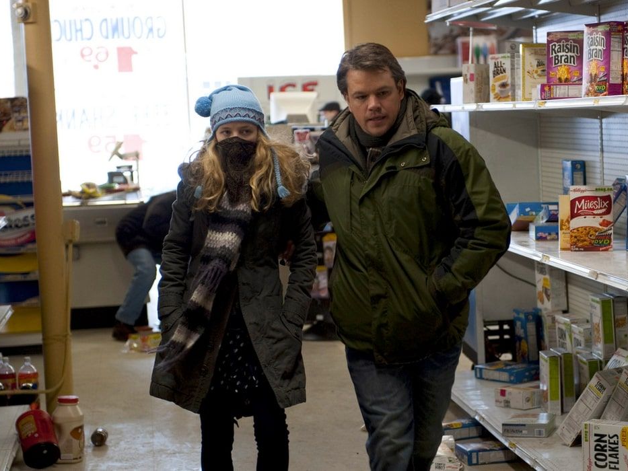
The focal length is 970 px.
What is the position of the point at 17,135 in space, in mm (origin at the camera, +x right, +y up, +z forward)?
(-2080, 701, 6846)

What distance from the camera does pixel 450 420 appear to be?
4.92 meters

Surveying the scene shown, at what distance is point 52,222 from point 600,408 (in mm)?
2859

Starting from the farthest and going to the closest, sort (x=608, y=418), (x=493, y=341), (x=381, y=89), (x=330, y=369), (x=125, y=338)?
1. (x=125, y=338)
2. (x=330, y=369)
3. (x=493, y=341)
4. (x=608, y=418)
5. (x=381, y=89)

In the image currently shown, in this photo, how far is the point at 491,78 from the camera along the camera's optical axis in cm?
457

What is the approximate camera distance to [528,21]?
203 inches

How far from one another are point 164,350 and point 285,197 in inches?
23.9

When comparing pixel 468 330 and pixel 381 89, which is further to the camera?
pixel 468 330

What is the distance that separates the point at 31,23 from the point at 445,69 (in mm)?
5884

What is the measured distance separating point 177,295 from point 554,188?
2.61 m

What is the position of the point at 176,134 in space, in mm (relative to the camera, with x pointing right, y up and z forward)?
(-1306, 964, 9258)

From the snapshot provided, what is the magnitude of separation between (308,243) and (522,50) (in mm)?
1600

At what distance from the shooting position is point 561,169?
495 centimetres

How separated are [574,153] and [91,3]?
5765 mm

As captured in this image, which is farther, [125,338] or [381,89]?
[125,338]

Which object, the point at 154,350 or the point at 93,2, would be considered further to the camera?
the point at 93,2

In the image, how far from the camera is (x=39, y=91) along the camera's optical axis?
499 cm

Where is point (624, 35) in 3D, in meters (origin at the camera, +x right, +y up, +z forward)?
(1.03, 0.67, 3.20)

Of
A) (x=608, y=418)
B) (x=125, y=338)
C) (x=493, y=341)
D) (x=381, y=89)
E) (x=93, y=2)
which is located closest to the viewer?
(x=381, y=89)

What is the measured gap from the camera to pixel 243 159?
308 centimetres

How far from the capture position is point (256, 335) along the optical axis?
2.99m

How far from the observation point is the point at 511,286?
523 centimetres

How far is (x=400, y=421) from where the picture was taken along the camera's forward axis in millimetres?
2901
